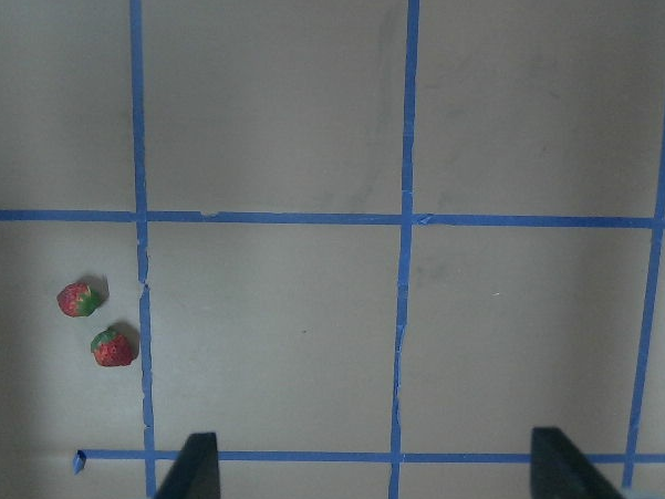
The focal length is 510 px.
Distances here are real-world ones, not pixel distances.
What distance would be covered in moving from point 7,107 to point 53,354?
0.231 m

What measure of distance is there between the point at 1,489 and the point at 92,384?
148 mm

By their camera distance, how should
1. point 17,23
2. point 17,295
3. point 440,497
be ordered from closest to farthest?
point 17,23
point 17,295
point 440,497

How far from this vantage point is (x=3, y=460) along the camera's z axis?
50.2 centimetres

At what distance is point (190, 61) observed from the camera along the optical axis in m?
0.456

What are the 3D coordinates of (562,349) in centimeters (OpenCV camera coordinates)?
(22.3, 9.6, 49.5)

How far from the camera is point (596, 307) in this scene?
0.490 m

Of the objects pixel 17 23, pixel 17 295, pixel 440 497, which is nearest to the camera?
pixel 17 23

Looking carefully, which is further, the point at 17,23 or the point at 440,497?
the point at 440,497

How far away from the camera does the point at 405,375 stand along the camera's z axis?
0.496 meters

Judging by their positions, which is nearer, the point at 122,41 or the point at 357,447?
the point at 122,41

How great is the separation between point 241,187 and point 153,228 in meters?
0.091

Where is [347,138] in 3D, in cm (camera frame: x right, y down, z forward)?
(1.4, -10.0, 46.6)

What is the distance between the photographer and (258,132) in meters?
0.465

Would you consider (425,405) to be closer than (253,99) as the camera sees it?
No

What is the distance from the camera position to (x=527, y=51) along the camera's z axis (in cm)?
45.8

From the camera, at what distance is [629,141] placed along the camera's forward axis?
0.469m

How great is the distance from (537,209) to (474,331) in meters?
0.128

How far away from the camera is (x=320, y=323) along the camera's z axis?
0.488m

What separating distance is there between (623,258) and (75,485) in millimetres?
577

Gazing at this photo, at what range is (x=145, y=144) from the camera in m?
0.465

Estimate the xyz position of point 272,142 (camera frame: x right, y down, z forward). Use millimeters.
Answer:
(-54, -97, 466)

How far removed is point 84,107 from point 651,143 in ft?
1.685
